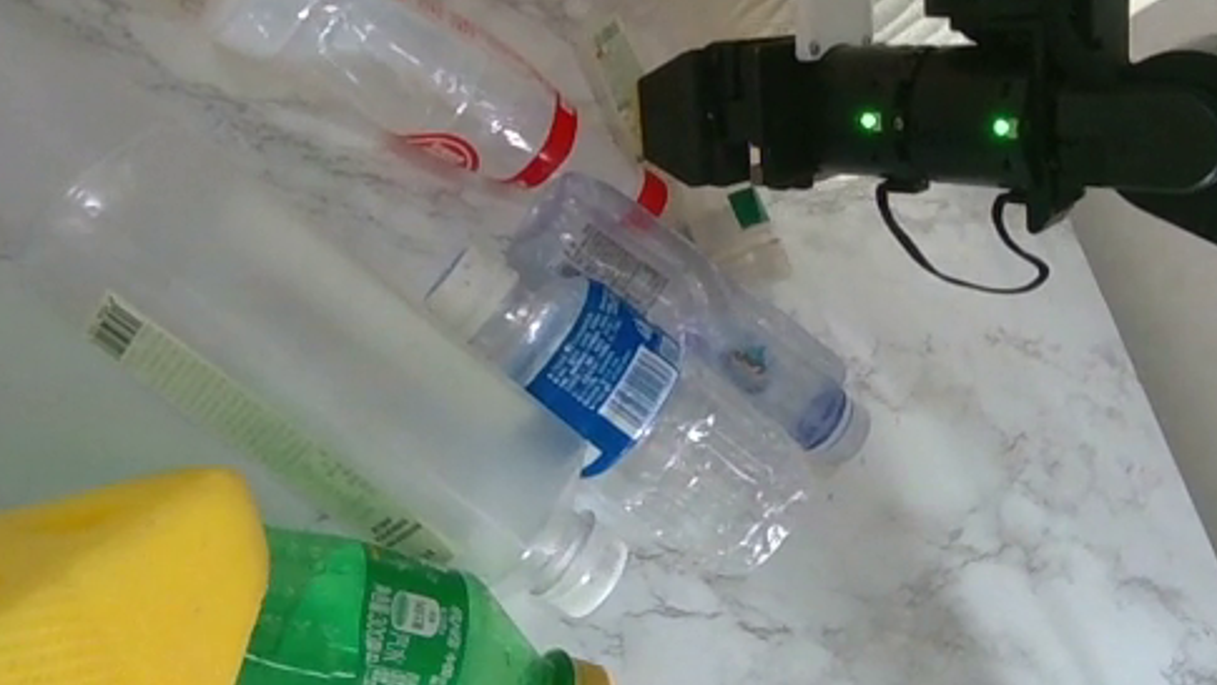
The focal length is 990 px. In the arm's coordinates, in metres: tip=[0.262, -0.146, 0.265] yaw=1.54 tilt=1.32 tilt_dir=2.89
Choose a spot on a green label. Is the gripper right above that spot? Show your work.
Green label: pixel (415, 605)
Going straight down, the gripper lands: below the image
Offset right in the image ~ 0.044 m
Offset up in the image ~ 0.054 m
Image right, in the arm's axes = (cos(yaw), sin(yaw)) = (cos(1.54), sin(1.54)) = (0.031, 1.000)
Image up, in the arm's axes = (-sin(yaw), cos(yaw)) = (-1.000, 0.031)
Move = offset right * image right + offset up * image up = 0.044 * (0.031, 1.000) + 0.054 * (-1.000, 0.031) = (-0.053, 0.046) m
Target = tip + move = (0.262, -0.146) + (-0.053, 0.046) = (0.209, -0.100) m
Length of the move = sqrt((-0.053)**2 + 0.046**2) = 0.070 m
Lined up (within 0.02 m)? 0.070 >= 0.02, so no
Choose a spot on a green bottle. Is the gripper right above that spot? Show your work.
Green bottle: pixel (387, 676)
Going straight down, the gripper lands: below the image
Offset right in the image ~ 0.042 m
Offset up in the image ~ 0.035 m
Image right, in the arm's axes = (cos(yaw), sin(yaw)) = (cos(1.54), sin(1.54)) = (0.031, 1.000)
Image up, in the arm's axes = (-sin(yaw), cos(yaw)) = (-1.000, 0.031)
Move = offset right * image right + offset up * image up = 0.042 * (0.031, 1.000) + 0.035 * (-1.000, 0.031) = (-0.034, 0.043) m
Target = tip + move = (0.262, -0.146) + (-0.034, 0.043) = (0.228, -0.103) m
Length of the move = sqrt((-0.034)**2 + 0.043**2) = 0.055 m
Lined up (within 0.02 m)? 0.055 >= 0.02, so no
